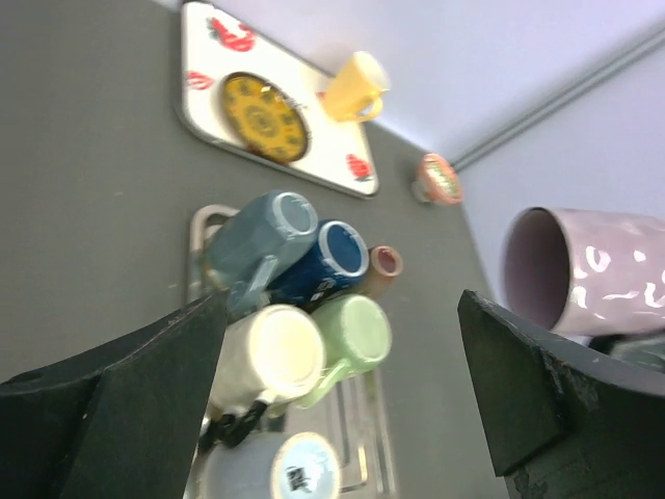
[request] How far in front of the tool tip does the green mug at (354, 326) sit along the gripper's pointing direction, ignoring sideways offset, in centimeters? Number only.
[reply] 12.6
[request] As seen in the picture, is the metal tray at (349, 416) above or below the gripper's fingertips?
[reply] below
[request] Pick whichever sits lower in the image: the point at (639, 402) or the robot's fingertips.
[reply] the point at (639, 402)
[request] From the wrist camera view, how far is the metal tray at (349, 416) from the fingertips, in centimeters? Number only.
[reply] 37.3
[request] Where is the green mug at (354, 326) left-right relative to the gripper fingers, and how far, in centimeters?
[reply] 1.5 to the right
